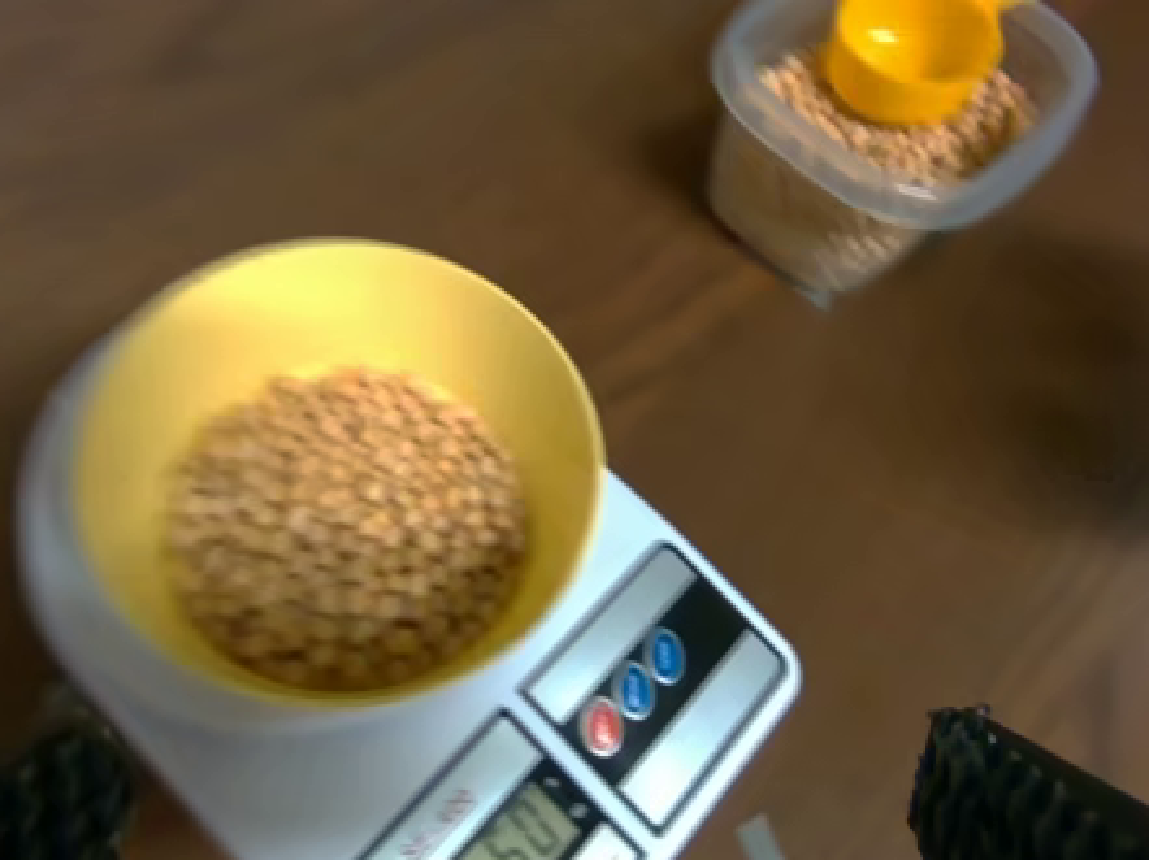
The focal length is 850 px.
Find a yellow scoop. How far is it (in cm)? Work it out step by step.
Pixel: (916, 50)
Opposite edges: (825, 62), (996, 62)
Size in pixels = 996 - 825 = 171 px
True size ≈ 6.6 cm
Distance = focal length · true size / size in pixels = 850 · 6.6 / 171 = 32.8 cm
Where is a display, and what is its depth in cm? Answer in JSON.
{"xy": [510, 858], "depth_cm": 21.7}
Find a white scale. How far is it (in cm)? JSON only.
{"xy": [492, 806], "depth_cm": 21.8}
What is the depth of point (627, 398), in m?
0.33
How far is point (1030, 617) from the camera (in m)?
0.31
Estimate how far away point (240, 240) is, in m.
0.33
